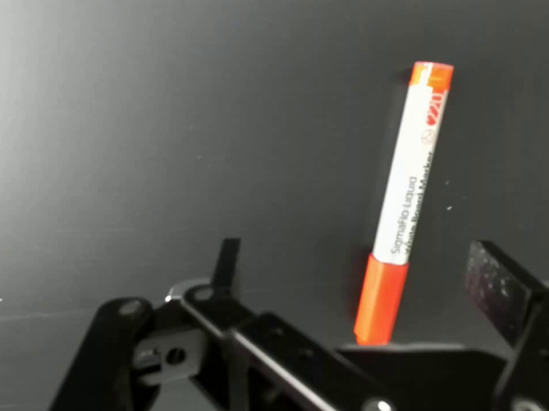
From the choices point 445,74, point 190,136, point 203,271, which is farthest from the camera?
point 203,271

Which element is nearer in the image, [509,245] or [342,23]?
[342,23]

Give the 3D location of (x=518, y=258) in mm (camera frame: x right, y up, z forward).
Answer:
(127, -28, 216)

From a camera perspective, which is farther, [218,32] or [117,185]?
[117,185]

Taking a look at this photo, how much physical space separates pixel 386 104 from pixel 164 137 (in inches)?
4.12

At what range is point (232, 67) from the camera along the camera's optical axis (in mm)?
190

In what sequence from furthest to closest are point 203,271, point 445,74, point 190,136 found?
point 203,271 → point 190,136 → point 445,74

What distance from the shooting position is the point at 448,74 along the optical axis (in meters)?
0.176

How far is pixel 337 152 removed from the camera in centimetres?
20.1

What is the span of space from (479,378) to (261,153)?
140mm

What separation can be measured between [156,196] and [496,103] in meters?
0.167

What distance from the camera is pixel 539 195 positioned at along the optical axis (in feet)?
0.675

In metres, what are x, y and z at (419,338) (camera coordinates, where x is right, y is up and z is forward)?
(0.081, -0.074, 0.232)

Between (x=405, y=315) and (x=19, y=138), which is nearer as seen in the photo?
(x=19, y=138)

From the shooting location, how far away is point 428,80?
0.581 feet

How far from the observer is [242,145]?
20.0 centimetres

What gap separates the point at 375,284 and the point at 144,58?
15.3 cm

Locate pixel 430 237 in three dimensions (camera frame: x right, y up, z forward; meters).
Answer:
(0.080, -0.017, 0.214)

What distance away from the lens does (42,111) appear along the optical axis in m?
0.197

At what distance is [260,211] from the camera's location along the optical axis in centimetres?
21.1

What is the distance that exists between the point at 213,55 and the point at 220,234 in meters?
0.086

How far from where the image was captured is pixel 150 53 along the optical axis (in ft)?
0.618

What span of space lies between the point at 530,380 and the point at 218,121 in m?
0.159
